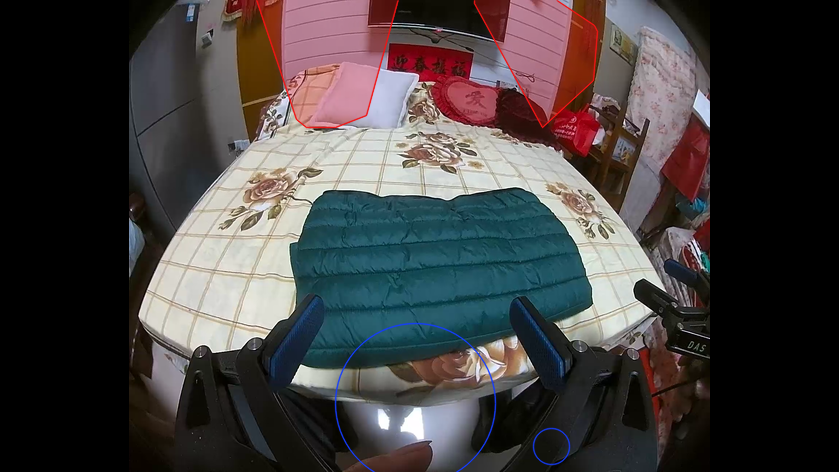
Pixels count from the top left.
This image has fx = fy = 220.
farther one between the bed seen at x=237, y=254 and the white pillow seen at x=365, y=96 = white pillow
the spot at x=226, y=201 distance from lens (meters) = 0.444
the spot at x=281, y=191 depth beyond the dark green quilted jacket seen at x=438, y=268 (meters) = 0.224
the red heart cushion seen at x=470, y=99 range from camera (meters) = 1.044
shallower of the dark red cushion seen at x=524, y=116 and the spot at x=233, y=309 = spot at x=233, y=309
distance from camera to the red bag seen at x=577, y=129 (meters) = 0.984
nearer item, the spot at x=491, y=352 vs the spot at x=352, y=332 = spot at x=352, y=332
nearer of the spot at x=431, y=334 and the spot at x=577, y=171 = spot at x=431, y=334
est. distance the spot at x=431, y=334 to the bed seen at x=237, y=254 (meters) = 0.392
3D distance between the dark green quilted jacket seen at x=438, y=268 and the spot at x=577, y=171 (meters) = 0.917
